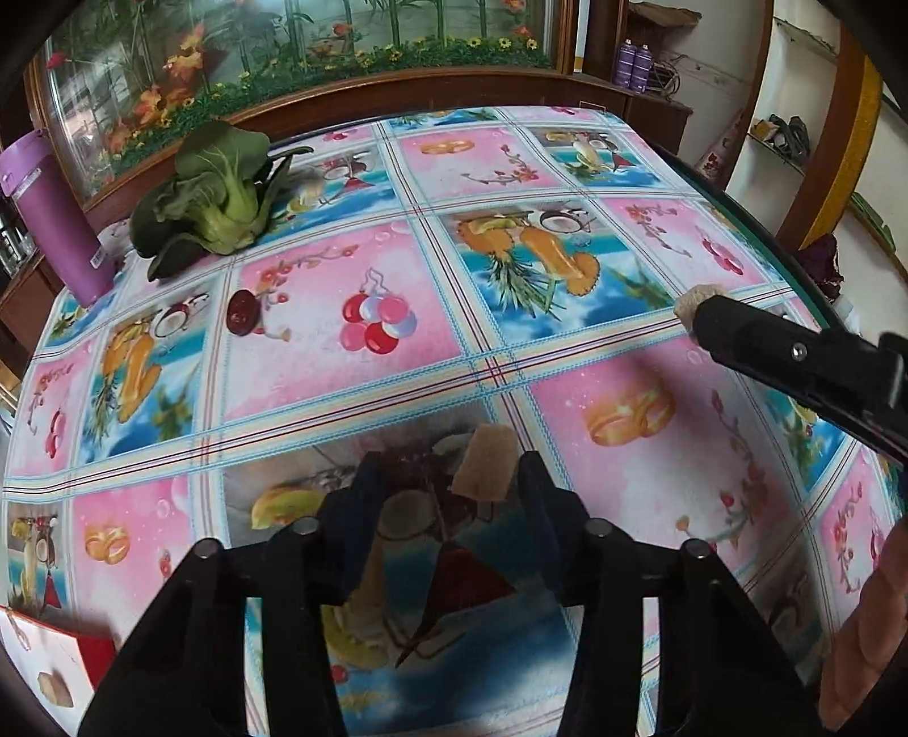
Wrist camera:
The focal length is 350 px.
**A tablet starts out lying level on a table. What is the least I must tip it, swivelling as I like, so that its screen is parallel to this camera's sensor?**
~33 degrees

